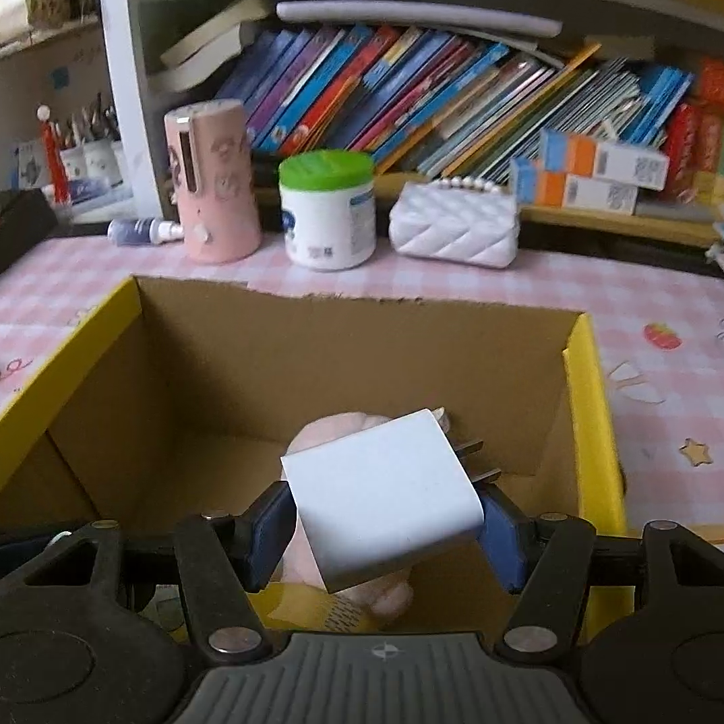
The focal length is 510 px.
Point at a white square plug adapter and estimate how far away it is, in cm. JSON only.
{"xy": [387, 506], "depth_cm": 12.4}
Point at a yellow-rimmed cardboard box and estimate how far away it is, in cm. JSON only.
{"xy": [592, 398], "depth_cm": 17.9}
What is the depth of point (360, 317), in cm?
24.0
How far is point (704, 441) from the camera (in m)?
0.308
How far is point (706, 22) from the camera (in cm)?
40.1
